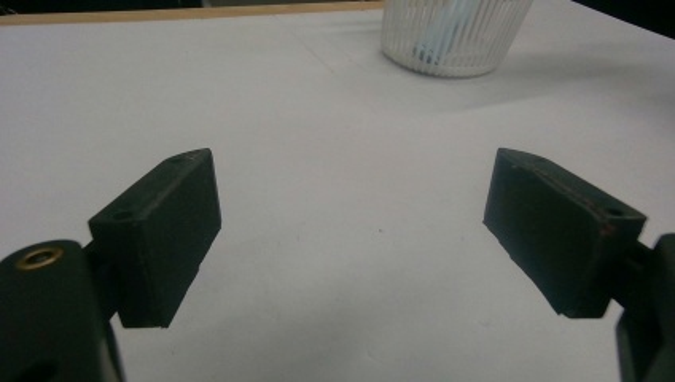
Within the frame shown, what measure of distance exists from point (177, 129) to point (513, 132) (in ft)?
0.787

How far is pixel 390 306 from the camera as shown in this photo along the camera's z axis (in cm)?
14.7

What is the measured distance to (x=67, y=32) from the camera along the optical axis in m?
0.301

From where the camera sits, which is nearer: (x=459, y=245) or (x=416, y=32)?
(x=459, y=245)

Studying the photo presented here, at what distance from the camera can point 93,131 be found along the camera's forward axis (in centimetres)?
20.9

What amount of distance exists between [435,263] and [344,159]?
8.5 centimetres

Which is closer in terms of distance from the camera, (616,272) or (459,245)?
(616,272)

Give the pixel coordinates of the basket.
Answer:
(452, 35)

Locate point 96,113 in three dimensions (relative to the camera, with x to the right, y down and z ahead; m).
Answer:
(-0.156, -0.050, 0.221)

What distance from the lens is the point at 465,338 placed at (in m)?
0.141

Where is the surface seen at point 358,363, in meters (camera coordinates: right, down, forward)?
(0.008, 0.065, 0.129)

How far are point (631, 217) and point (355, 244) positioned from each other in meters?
0.115

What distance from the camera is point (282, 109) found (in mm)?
250

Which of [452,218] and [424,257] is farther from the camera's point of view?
[452,218]

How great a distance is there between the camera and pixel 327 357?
13.0 centimetres

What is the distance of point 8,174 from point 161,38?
19.1 cm

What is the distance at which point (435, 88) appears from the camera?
30.2 centimetres

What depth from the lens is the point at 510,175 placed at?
0.307ft
